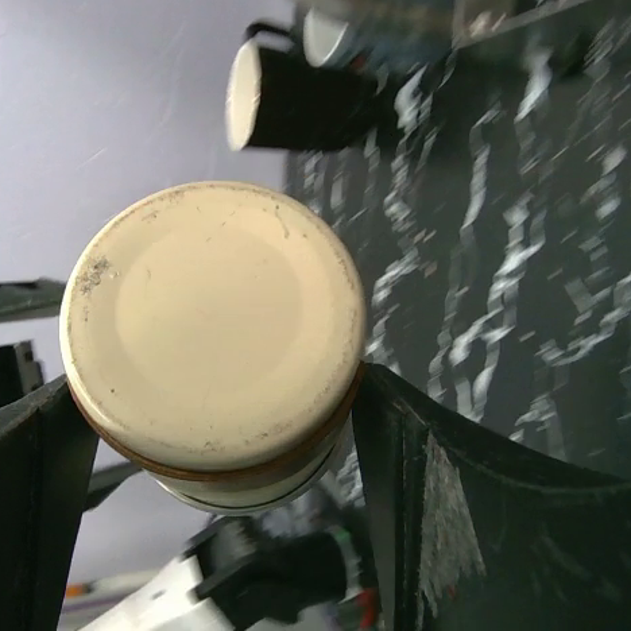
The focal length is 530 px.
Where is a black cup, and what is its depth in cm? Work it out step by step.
Pixel: (289, 104)
Edge pixels: (229, 85), (377, 88)
Span in pixels = √((377 - 229)² + (88 - 85)²) = 148 px
Real span ≈ 12.5 cm
Distance = focal length · real span / span in pixels = 530 · 12.5 / 148 = 44.8 cm
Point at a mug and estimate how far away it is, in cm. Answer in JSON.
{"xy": [333, 43], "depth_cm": 33.0}
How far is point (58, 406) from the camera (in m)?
0.11
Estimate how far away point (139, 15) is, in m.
0.60
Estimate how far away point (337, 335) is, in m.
0.10
